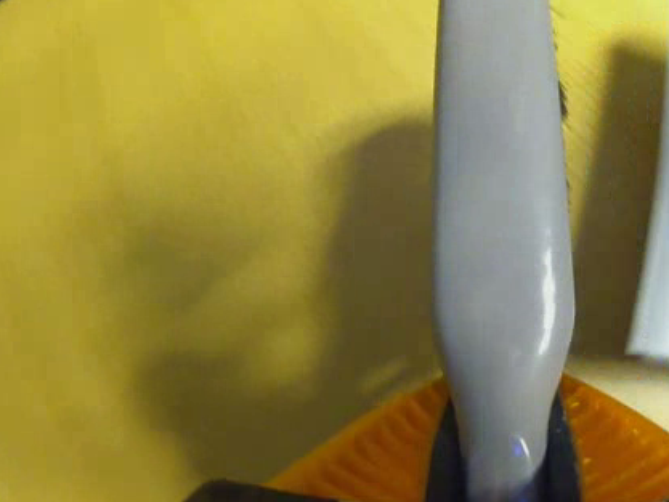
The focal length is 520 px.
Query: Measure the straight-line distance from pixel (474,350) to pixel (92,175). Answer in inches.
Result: 10.1 inches.
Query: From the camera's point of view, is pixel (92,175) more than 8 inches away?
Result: Yes.
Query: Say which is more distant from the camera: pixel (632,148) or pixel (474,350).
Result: Pixel (632,148).
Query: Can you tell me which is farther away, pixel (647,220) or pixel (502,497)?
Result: Pixel (647,220).
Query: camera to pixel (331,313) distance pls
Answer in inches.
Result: 9.1 inches.
